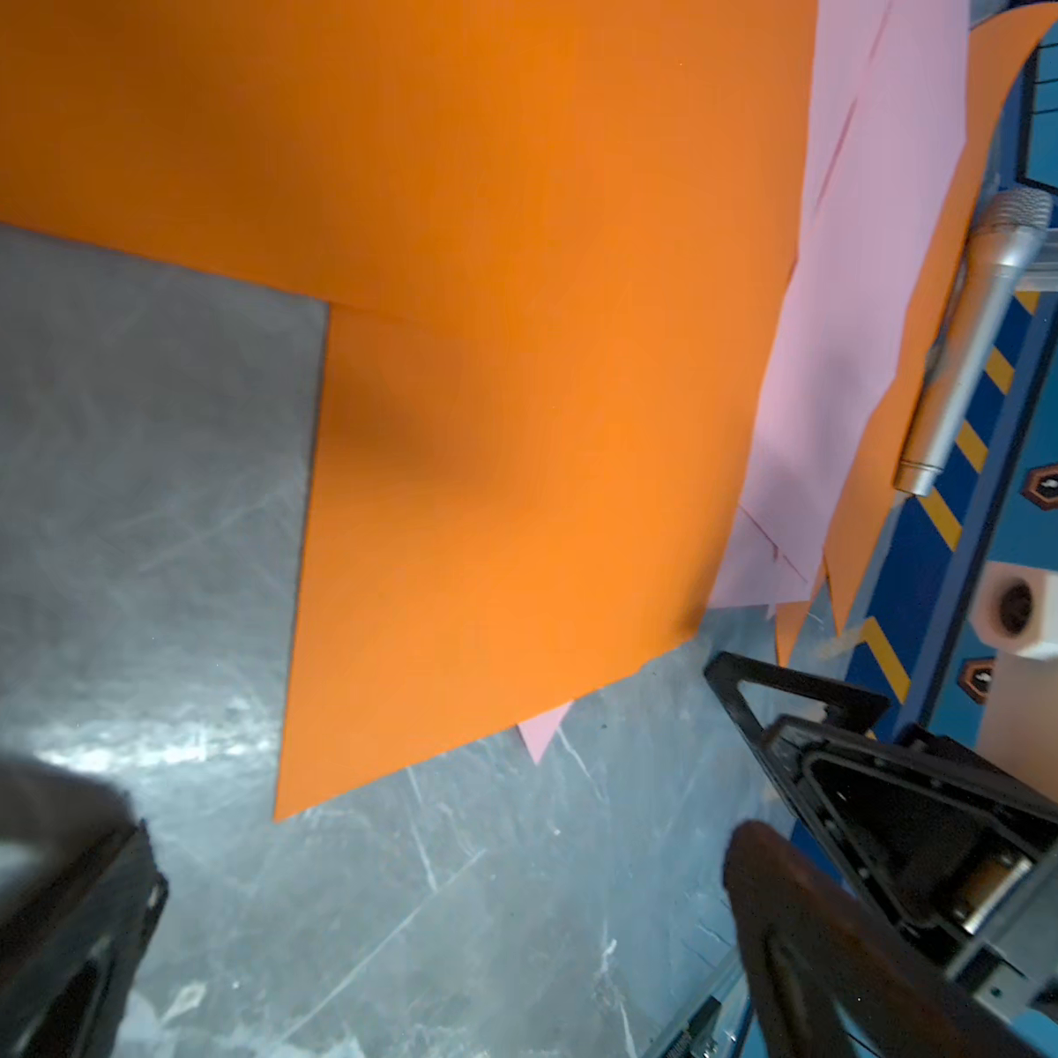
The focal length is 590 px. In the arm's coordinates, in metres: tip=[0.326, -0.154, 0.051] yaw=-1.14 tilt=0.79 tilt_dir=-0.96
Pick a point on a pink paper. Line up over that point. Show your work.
Pink paper: pixel (536, 729)
Where the gripper would land: (318, 742)
Offset right in the picture ≈ 0.075 m
Offset up in the picture ≈ -0.038 m (measured in the arm's xy plane; from this camera angle, the point appears above the landing spot)
Picture right, in the arm's axes = (cos(yaw), sin(yaw)) = (cos(-1.14), sin(-1.14)) = (0.418, -0.909)
Picture up, in the arm's axes = (-sin(yaw), cos(yaw)) = (0.909, 0.418)
Move = offset right × picture right + offset up × picture up = 0.075 × (0.418, -0.909) + (-0.038) × (0.909, 0.418) = (-0.003, -0.084) m
New position = tip + move = (0.326, -0.154) + (-0.003, -0.084) = (0.323, -0.238) m
Length of the move = √((-0.003)² + (-0.084)²) = 0.084 m
Lined up to begin with (within 0.02 m)? 0.084 ≥ 0.02, so no
